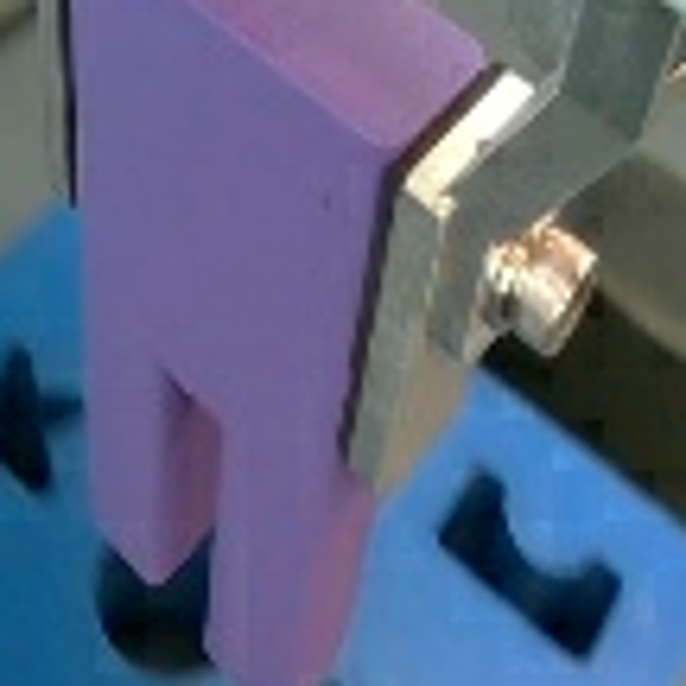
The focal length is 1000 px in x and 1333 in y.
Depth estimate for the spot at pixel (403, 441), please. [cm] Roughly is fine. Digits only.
13
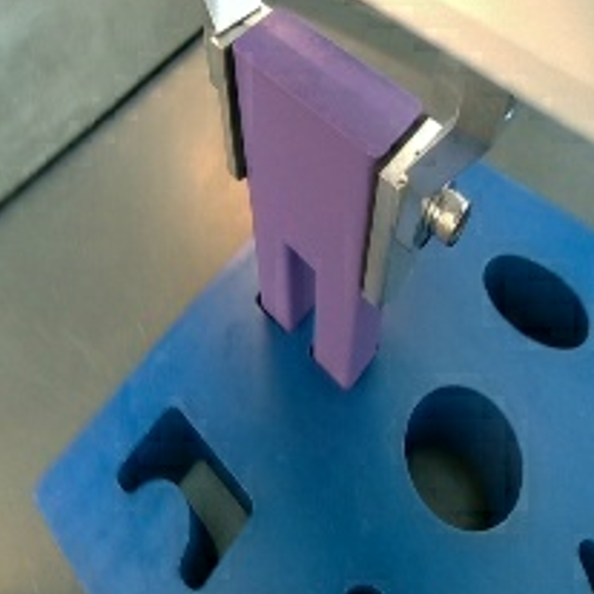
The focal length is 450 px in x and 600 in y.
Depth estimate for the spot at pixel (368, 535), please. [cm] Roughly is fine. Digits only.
16
